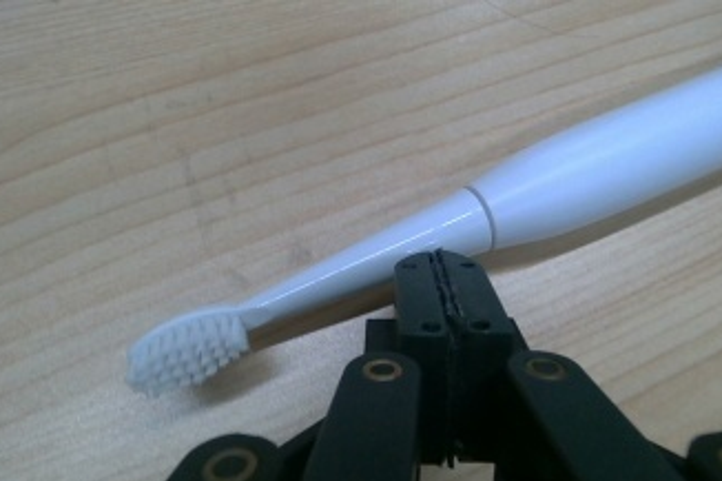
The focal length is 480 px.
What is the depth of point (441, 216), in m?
0.098
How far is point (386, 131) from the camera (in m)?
0.134
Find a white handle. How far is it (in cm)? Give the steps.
Pixel: (632, 154)
Edges: (657, 94), (693, 180)
Span in the image = sqrt((693 - 657)**2 + (180 - 94)**2) = 93 px
True span ~ 2.4 cm
Distance from the camera = focal length * true span / span in the image = 480 * 2.4 / 93 = 12.4 cm
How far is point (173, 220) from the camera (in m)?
0.122
